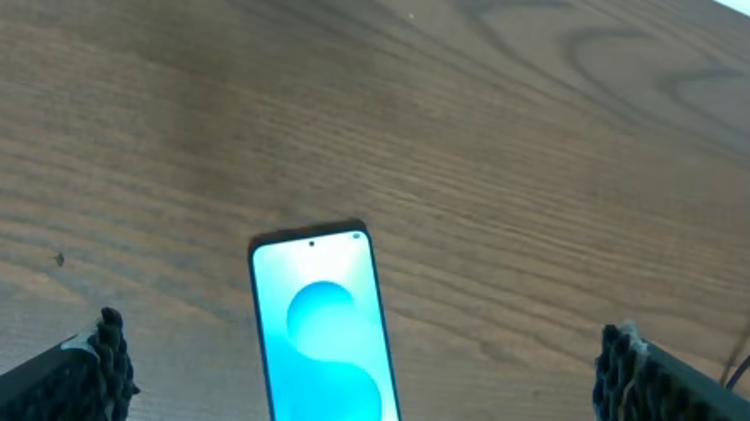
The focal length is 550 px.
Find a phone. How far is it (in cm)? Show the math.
Location: (333, 396)
Opposite edges: (264, 364), (388, 344)
Size in pixels = √((388 - 264)² + (364 - 344)²) = 126 px
Actual size ≈ 7.3 cm
Depth = focal length × actual size / size in pixels = 550 × 7.3 / 126 = 31.9 cm
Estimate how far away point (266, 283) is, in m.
0.315
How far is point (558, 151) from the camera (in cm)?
41.7
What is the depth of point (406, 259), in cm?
35.6
